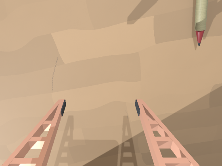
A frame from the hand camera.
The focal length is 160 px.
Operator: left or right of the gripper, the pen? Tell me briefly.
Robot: Right, I think.
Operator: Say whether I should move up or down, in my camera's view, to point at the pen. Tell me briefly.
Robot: Should be up.
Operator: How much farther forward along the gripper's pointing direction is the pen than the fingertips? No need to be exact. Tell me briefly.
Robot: About 0.04 metres.
